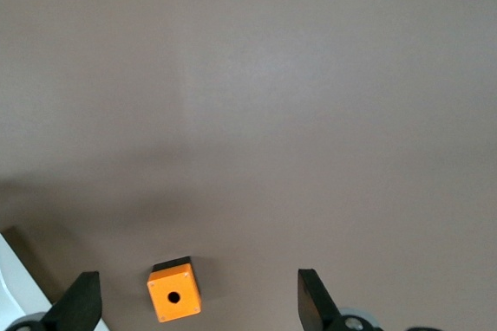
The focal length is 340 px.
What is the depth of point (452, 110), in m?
0.59
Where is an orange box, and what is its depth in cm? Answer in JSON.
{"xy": [172, 281], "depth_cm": 56.0}
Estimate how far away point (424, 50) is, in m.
0.58
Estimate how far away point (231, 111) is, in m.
0.58
